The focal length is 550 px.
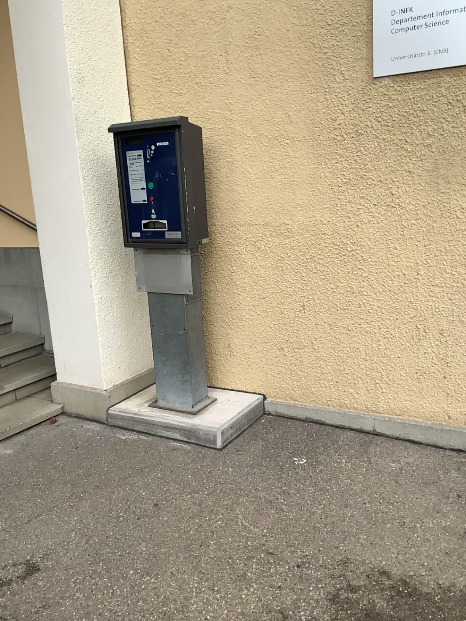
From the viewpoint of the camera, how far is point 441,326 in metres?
2.87

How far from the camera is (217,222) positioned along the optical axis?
3.39m

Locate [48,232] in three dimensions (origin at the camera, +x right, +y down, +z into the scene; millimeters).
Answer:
(-1135, -479, 3404)

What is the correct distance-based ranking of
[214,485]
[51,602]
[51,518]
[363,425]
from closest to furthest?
[51,602] < [51,518] < [214,485] < [363,425]

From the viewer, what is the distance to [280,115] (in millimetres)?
3042

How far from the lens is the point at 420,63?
104 inches

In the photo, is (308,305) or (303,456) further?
(308,305)

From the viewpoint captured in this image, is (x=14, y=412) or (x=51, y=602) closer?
(x=51, y=602)

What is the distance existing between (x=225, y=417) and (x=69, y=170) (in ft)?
5.57

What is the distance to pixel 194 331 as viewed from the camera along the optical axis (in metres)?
3.49

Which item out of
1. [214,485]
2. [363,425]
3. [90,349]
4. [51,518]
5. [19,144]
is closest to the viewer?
[51,518]

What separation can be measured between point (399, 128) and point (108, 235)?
5.74 ft

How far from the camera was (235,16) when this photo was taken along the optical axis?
304 centimetres

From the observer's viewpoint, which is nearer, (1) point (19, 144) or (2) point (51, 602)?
(2) point (51, 602)

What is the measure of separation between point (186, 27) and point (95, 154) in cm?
91

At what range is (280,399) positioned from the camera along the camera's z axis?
11.3ft

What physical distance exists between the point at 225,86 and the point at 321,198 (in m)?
0.86

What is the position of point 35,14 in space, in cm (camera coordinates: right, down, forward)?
(-111, -166, 309)

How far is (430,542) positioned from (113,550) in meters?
1.30

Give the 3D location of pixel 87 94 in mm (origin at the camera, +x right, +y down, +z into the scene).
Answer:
(-828, -1228, 3144)

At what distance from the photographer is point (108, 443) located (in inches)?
126

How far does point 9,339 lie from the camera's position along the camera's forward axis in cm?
427

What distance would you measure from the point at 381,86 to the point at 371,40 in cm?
23
